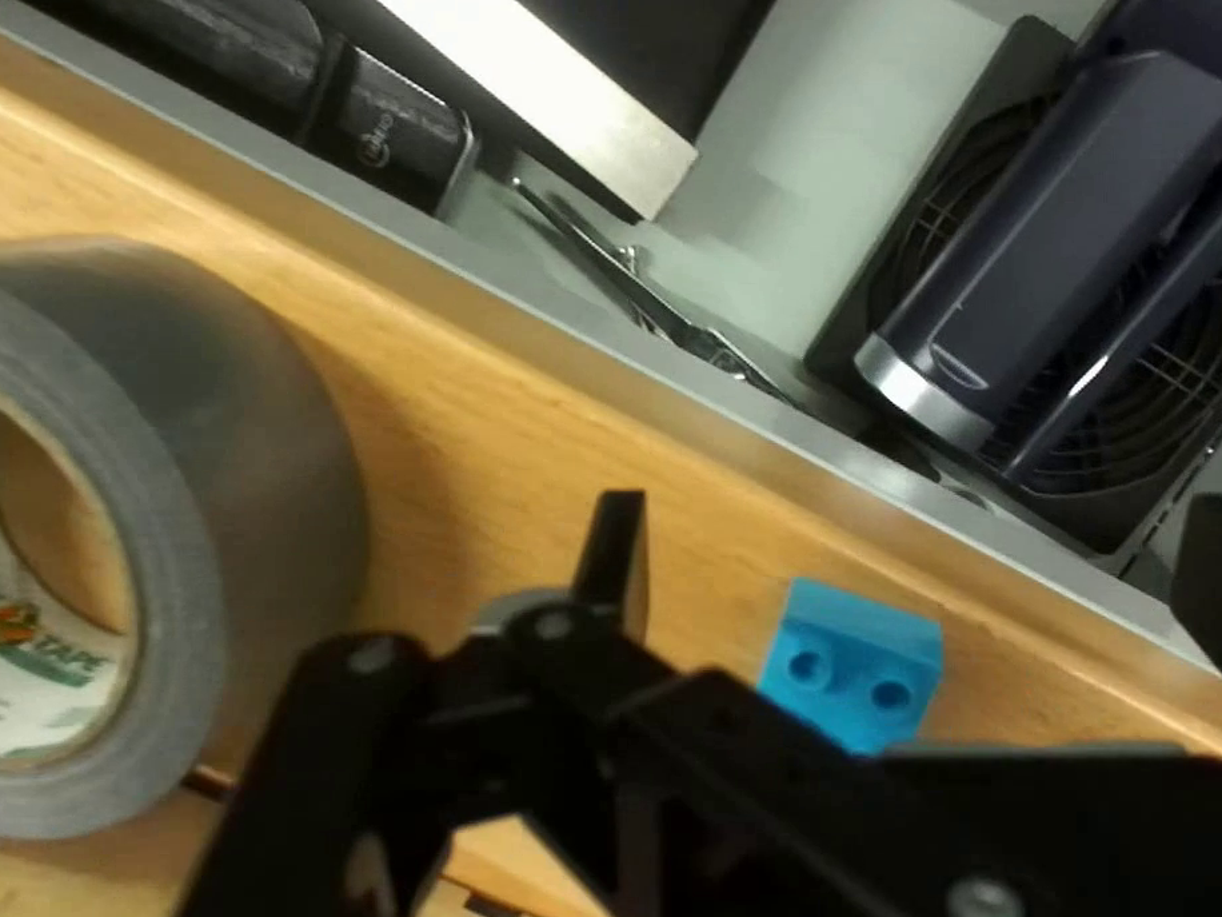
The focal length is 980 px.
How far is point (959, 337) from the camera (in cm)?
28.6
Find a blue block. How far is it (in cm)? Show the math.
Position in the image: (851, 672)
Opposite edges: (769, 644), (931, 699)
Size in the image = √((931 − 769)² + (699 − 644)²) = 171 px
True size ≈ 3.4 cm
Distance = focal length × true size / size in the image = 980 × 3.4 / 171 = 19.5 cm
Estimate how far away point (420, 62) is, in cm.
30.4
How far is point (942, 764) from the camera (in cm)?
9.4
